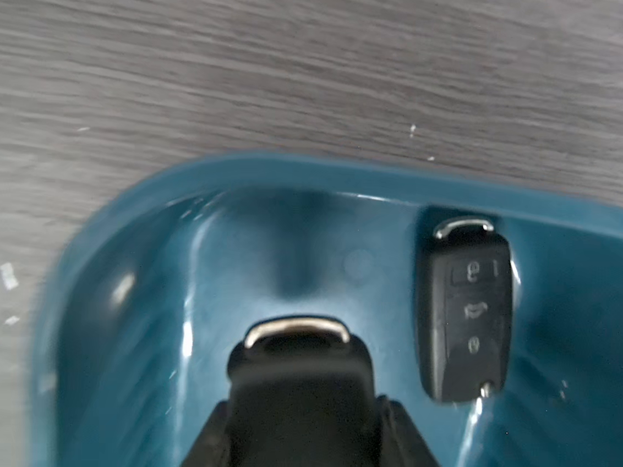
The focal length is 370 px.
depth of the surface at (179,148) The camera is 127 millimetres from the surface at (179,148).
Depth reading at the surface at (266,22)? The surface at (266,22) sits about 118 millimetres away.
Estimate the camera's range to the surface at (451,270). Estimated at 130 millimetres.
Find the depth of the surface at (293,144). 130 millimetres, roughly.
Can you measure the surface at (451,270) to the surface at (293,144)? My estimate is 68 millimetres.
